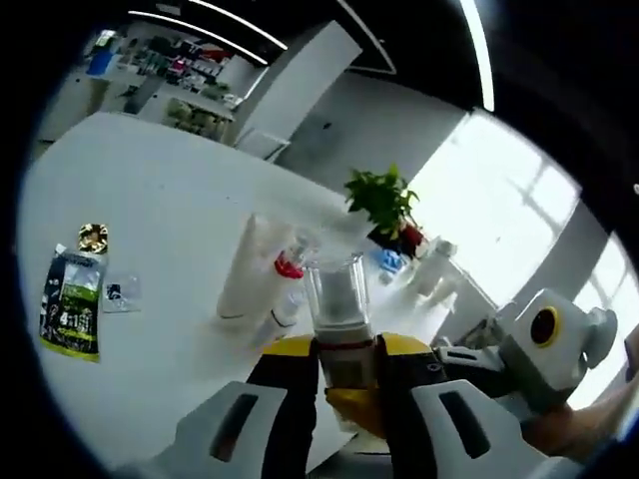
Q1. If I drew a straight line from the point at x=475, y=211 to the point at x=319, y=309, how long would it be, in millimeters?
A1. 2322 mm

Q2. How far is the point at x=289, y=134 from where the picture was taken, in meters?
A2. 2.582 m

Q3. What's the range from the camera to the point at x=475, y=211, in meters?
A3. 1.886 m

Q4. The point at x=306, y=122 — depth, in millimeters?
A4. 3125 mm

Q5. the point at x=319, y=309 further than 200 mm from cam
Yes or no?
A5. no

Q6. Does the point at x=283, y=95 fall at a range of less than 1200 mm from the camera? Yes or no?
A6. no

